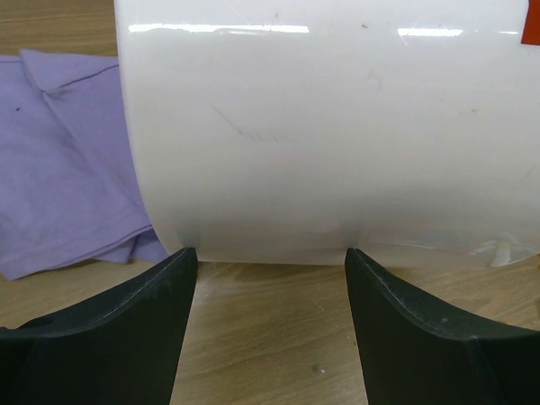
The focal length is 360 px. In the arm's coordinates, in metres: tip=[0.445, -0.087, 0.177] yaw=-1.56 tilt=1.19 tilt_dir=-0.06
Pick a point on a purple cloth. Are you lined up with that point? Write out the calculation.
Purple cloth: at (69, 208)
Going straight down, the gripper lands at: (270, 257)
Error right in the image ≈ -0.136 m
Error up in the image ≈ 0.055 m
Image right, in the arm's axes = (cos(yaw), sin(yaw)) = (cos(-1.56), sin(-1.56)) = (0.011, -1.000)
Image up, in the arm's axes = (-sin(yaw), cos(yaw)) = (1.000, 0.011)
Move = error right × image right + error up × image up = -0.136 × (0.011, -1.000) + 0.055 × (1.000, 0.011) = (0.054, 0.137) m
New position = tip + move = (0.445, -0.087) + (0.054, 0.137) = (0.499, 0.050) m
Length of the move = √(0.054² + 0.137²) = 0.147 m
Lined up (within 0.02 m)? 0.147 ≥ 0.02, so no
